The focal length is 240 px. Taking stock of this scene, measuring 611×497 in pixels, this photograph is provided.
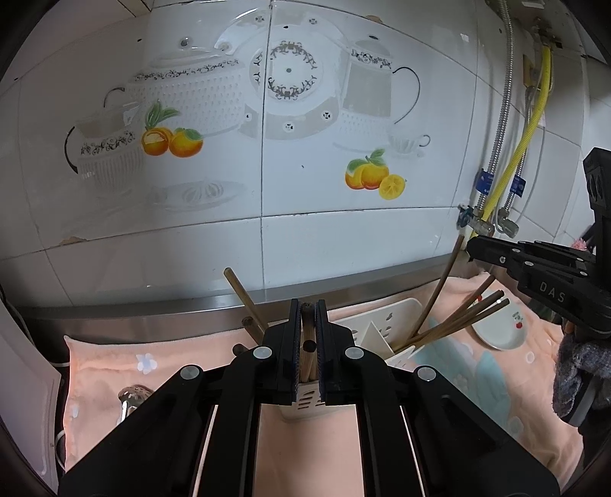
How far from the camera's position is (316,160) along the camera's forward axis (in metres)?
0.249

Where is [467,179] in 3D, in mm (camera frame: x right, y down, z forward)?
(294, -123, 347)

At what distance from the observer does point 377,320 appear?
0.280 metres

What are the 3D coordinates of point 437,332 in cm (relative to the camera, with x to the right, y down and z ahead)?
(15.8, 10.5, 24.3)

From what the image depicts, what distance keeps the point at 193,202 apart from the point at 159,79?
0.138m

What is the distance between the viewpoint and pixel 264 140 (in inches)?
8.63

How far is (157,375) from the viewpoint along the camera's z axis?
0.882 ft

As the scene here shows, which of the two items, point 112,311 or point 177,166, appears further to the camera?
point 112,311

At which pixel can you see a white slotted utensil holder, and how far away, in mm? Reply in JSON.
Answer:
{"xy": [397, 317], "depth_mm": 294}

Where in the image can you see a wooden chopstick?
[306, 333]

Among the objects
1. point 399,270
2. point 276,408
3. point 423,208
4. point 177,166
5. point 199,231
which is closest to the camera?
point 177,166

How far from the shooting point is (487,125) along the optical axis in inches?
11.52

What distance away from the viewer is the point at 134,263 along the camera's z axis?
23.7 cm

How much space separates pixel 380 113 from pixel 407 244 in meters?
0.225

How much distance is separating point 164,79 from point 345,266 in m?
0.338

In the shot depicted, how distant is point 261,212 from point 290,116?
0.113 metres

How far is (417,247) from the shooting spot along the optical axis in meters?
0.392

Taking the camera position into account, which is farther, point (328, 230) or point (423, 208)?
point (423, 208)

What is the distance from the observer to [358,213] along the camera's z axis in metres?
0.309
